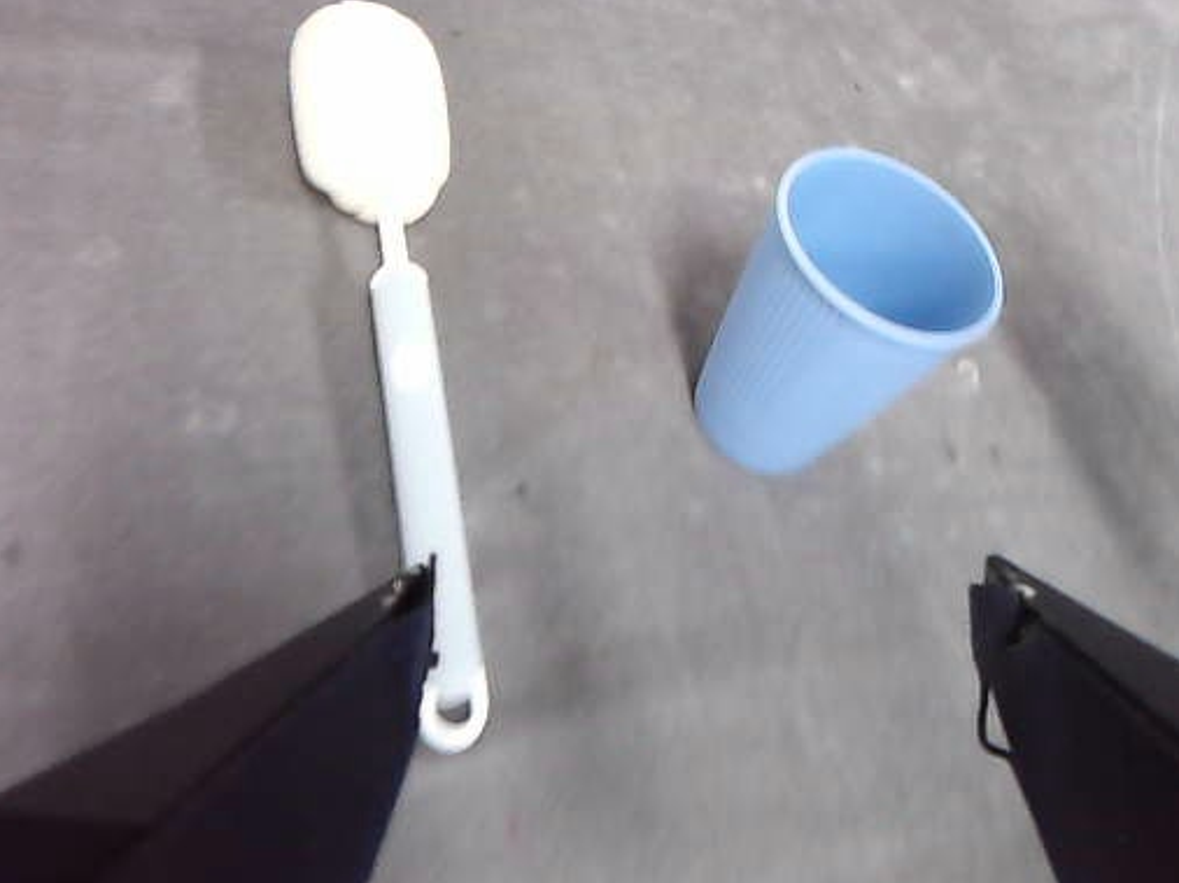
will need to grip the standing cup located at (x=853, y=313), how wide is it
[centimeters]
7.3 cm
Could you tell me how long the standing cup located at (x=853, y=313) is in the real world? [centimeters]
12.0 cm
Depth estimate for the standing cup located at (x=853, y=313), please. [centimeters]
31.6 cm
